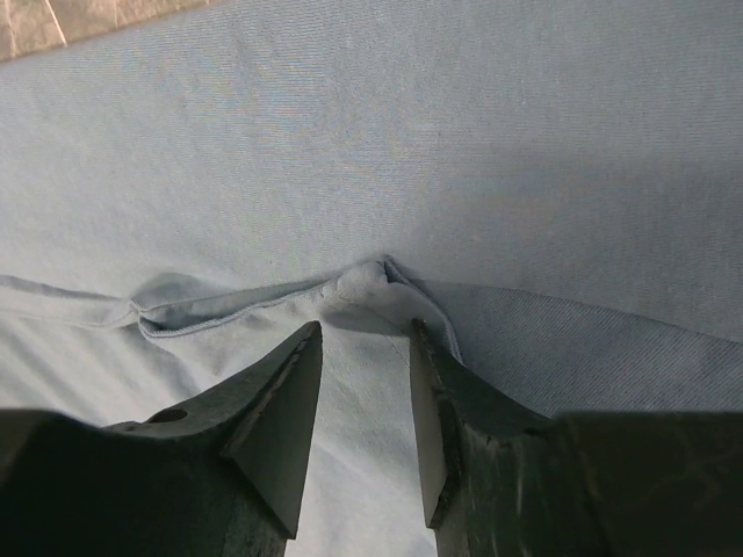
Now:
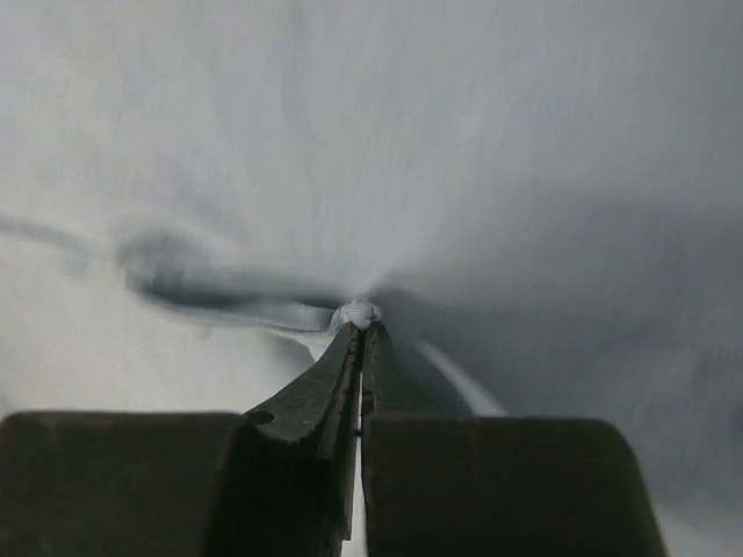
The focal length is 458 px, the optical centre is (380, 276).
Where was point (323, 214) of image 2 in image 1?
[291, 236]
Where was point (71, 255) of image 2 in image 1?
[96, 303]
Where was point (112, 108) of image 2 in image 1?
[101, 167]
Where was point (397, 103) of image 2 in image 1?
[332, 123]
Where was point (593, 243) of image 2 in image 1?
[544, 230]
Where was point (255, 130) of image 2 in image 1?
[219, 168]
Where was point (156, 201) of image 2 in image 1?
[152, 245]
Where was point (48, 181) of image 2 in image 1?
[66, 239]
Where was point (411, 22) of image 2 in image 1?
[328, 45]
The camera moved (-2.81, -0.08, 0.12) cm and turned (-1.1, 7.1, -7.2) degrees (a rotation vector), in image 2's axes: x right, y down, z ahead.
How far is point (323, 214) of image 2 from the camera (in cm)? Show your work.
Match in image 1: (291, 236)
Lens distortion: small
With the camera's turn undone = (291, 236) rotated by (1.1, -7.1, 7.2) degrees = (237, 211)
Parallax in x = 237 − 323 = -86 px
Pixels from centre = 237 − 380 = -143 px
Depth = (focal length × move right − pixels from centre × move ahead) ÷ parallax = (458 × (-2.81) − (-143) × 0.12) ÷ (-86) = (-1286.98 − (-17.16)) ÷ (-86) = -1269.82 ÷ (-86) = 14.8 cm
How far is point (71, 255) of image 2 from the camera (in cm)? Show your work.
Match in image 1: (96, 303)
Lens distortion: small
With the camera's turn undone = (96, 303) rotated by (1.1, -7.1, 7.2) degrees = (10, 253)
Parallax in x = 10 − 71 = -61 px
Pixels from centre = 10 − 380 = -370 px
Depth = (focal length × move right − pixels from centre × move ahead) ÷ parallax = (458 × (-2.81) − (-370) × 0.12) ÷ (-61) = (-1286.98 − (-44.4)) ÷ (-61) = -1242.58 ÷ (-61) = 20.4 cm
